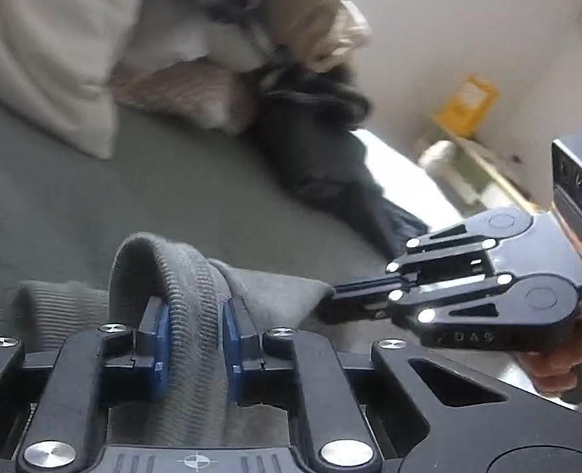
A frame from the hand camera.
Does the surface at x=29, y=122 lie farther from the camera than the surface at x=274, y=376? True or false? True.
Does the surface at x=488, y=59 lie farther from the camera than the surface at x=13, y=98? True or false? True.
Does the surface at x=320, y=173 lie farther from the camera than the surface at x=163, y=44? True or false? True.
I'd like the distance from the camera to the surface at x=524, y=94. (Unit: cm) 232.5 cm.
